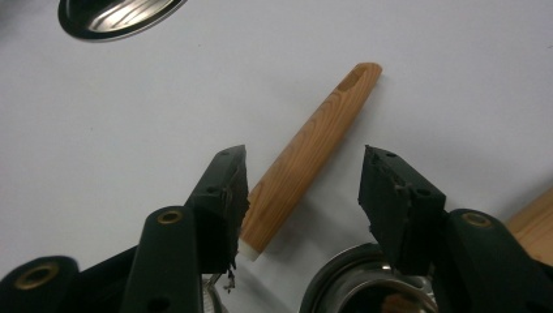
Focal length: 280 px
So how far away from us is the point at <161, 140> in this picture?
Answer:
The point at <161, 140> sits about 0.180 meters away.
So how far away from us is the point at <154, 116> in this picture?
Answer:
The point at <154, 116> sits about 0.189 meters away.
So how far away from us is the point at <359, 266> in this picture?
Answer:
The point at <359, 266> sits about 0.115 meters away.
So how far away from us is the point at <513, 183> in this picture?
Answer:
The point at <513, 183> sits about 0.131 meters away.
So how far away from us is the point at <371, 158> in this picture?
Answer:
The point at <371, 158> sits about 0.094 meters away.
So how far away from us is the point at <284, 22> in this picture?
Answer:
The point at <284, 22> sits about 0.202 meters away.
